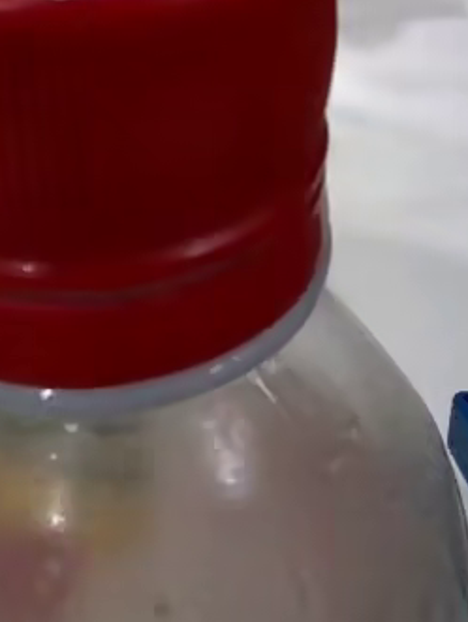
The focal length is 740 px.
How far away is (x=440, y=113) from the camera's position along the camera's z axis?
1.431ft

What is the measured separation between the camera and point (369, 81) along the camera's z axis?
0.465 meters

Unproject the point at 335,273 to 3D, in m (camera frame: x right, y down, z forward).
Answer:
(0.045, -0.018, 0.336)

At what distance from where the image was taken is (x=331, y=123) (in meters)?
0.429

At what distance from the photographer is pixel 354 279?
1.091ft

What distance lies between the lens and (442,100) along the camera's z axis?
44.7cm

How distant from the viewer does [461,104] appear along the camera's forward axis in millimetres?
444

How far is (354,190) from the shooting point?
0.379 m

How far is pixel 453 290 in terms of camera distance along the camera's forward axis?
0.329 metres

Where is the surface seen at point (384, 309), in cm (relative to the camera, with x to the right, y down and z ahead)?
(6.3, -0.2, 32.0)

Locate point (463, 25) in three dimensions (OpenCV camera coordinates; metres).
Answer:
(0.168, -0.208, 0.527)

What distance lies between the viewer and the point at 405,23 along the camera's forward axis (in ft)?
1.729
